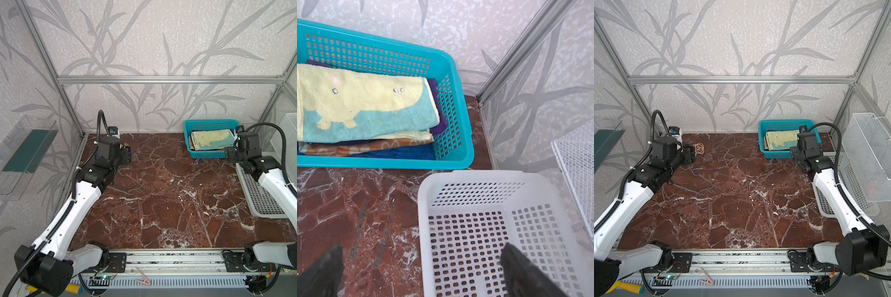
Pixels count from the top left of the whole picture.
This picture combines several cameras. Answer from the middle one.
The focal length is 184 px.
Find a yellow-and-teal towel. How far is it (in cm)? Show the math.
Position in the image: (361, 96)
Endpoints: (365, 73), (365, 139)
Span in pixels = 139 - 73 = 66 px
Physical span: about 13.0 cm
Distance from the camera = focal length * physical span / span in pixels = 184 * 13.0 / 66 = 36.2 cm
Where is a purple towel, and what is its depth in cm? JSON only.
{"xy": [441, 126], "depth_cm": 38.3}
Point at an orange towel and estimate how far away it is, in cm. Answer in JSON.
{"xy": [334, 150], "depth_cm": 33.5}
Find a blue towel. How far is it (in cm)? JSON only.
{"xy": [405, 153], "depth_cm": 38.9}
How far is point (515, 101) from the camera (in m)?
0.469
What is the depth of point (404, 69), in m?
0.426
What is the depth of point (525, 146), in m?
0.436
